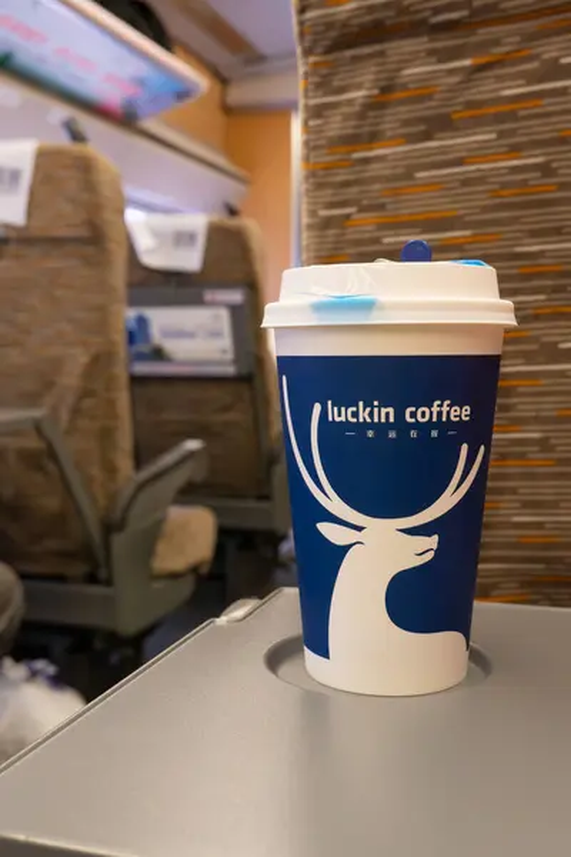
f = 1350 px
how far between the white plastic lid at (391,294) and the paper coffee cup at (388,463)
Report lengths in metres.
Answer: 0.061 metres
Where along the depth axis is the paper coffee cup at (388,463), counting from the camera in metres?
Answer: 0.488 metres
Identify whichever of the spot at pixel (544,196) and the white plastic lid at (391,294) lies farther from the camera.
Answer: The spot at pixel (544,196)
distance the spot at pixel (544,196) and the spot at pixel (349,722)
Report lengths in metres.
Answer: 0.235 metres
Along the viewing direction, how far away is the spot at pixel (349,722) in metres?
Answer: 0.479 metres
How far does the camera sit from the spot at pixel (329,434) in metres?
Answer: 0.493 metres
